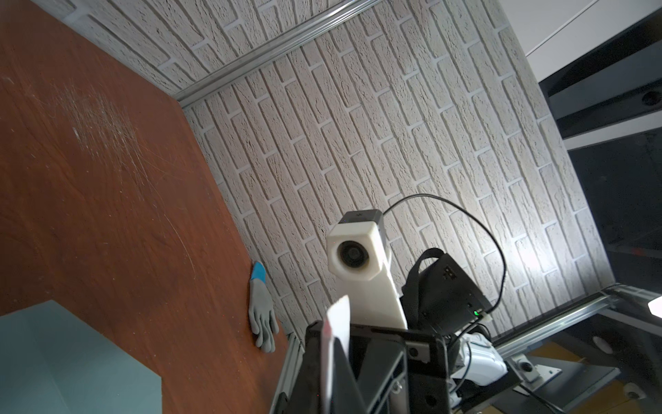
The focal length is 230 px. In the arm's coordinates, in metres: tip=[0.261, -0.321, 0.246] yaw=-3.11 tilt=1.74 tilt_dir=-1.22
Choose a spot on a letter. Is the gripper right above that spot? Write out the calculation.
Letter: pixel (336, 329)
Where the gripper would land: below the picture
Error right in the picture: about -0.006 m
Error up in the picture: about -0.002 m
Picture right, in the arm's axes = (cos(yaw), sin(yaw)) = (cos(-3.11), sin(-3.11)) = (-1.000, -0.032)
Picture up, in the arm's axes = (-sin(yaw), cos(yaw)) = (0.032, -1.000)
Move = error right * picture right + error up * picture up = -0.006 * (-1.000, -0.032) + (-0.002) * (0.032, -1.000) = (0.006, 0.002) m
Goal = tip + move = (0.261, -0.321) + (0.006, 0.002) = (0.267, -0.319) m
Length of the move = sqrt(0.006^2 + 0.002^2) = 0.006 m
Lined up (within 0.02 m)? 0.006 < 0.02, so yes
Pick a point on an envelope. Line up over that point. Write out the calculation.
Envelope: pixel (53, 358)
Where the gripper would land: below the picture
Error right in the picture: about -0.045 m
Error up in the picture: about 0.098 m
Picture right, in the arm's axes = (cos(yaw), sin(yaw)) = (cos(-3.11), sin(-3.11)) = (-1.000, -0.032)
Picture up, in the arm's axes = (-sin(yaw), cos(yaw)) = (0.032, -1.000)
Move = error right * picture right + error up * picture up = -0.045 * (-1.000, -0.032) + 0.098 * (0.032, -1.000) = (0.048, -0.097) m
Goal = tip + move = (0.261, -0.321) + (0.048, -0.097) = (0.309, -0.418) m
Length of the move = sqrt(0.048^2 + (-0.097)^2) = 0.108 m
Lined up before the move (within 0.02 m)? 0.108 >= 0.02, so no
